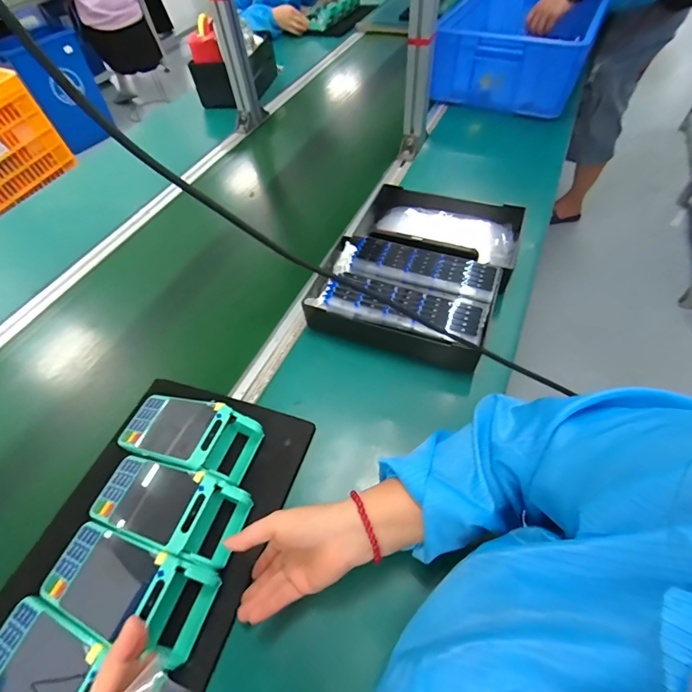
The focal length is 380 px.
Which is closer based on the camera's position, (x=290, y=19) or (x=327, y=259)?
(x=327, y=259)

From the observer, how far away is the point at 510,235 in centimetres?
63.3

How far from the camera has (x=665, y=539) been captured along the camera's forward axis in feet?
0.578

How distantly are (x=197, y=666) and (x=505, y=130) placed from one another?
112.2 centimetres

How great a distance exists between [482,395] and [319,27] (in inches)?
60.78

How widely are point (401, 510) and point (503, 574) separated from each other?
98mm

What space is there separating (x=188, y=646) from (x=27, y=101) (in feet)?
5.510

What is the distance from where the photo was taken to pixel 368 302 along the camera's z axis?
509mm

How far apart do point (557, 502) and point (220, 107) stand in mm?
1210

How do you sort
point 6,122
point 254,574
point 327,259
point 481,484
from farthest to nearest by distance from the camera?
point 6,122 → point 327,259 → point 254,574 → point 481,484

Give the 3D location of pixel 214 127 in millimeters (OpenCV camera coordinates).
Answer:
(-377, -629, 1097)

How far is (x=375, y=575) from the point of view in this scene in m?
0.364

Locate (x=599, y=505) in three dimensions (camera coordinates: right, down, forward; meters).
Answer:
(0.148, 0.093, 0.223)

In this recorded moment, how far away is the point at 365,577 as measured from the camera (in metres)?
0.364

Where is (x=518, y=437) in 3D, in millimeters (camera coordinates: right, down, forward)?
(144, 76, 319)

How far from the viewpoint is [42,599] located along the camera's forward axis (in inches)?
14.63

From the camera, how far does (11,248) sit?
1170 mm

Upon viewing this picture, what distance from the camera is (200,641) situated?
0.357 meters

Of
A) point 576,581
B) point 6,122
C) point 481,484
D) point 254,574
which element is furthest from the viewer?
point 6,122

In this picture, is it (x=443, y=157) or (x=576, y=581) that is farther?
(x=443, y=157)

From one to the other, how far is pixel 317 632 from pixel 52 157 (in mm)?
1710

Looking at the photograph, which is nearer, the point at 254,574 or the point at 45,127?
the point at 254,574

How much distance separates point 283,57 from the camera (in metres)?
1.423
